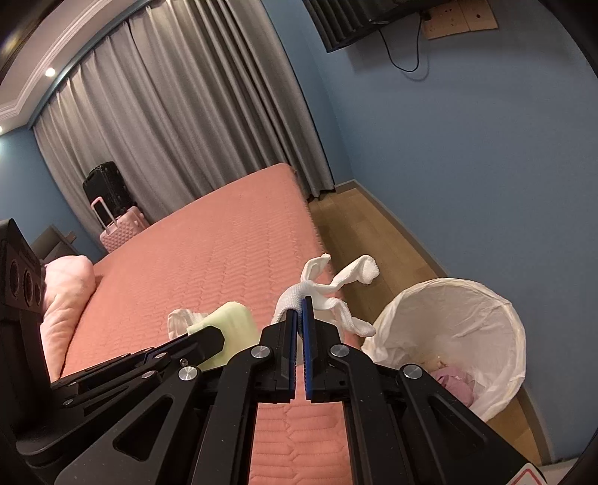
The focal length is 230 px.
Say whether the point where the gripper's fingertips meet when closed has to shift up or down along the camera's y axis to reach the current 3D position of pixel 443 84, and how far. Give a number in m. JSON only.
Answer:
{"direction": "up", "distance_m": 0.480}

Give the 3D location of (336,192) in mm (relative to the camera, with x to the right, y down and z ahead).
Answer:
(302, -472, 1841)

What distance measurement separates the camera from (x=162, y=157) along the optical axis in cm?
143.1

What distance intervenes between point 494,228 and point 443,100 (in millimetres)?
384

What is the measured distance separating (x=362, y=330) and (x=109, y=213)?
203.7 cm

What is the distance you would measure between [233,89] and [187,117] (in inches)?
15.36

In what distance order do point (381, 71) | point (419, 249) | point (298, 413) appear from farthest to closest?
point (419, 249), point (381, 71), point (298, 413)

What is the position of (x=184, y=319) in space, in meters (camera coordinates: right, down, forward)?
(-0.227, 0.136, 0.406)

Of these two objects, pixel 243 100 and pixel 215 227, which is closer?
pixel 215 227

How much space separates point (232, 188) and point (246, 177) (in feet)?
0.458

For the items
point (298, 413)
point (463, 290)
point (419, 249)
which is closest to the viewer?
point (298, 413)

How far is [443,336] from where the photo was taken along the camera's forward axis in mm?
383

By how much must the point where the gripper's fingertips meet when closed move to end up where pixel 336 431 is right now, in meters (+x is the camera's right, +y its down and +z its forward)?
(0.048, 0.198, 0.101)

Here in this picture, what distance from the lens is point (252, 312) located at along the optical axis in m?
0.440

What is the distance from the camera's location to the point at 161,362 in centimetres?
9.5

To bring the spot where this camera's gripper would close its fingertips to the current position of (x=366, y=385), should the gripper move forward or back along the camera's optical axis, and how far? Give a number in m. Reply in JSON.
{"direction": "back", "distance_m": 0.068}

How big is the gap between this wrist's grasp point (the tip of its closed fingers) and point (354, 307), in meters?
0.913

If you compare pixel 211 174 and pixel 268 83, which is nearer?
pixel 268 83

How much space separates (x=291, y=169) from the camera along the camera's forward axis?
1138 millimetres

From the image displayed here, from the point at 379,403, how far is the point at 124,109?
210.2 centimetres

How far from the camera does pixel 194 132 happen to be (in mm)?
1406

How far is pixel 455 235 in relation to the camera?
0.692 metres

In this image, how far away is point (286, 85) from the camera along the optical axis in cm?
133.5

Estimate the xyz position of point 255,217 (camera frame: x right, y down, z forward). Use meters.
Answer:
(-0.151, -0.114, 0.786)

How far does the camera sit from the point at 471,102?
0.351 m

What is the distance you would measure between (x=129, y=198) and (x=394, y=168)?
198.5 cm

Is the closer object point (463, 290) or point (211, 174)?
point (463, 290)
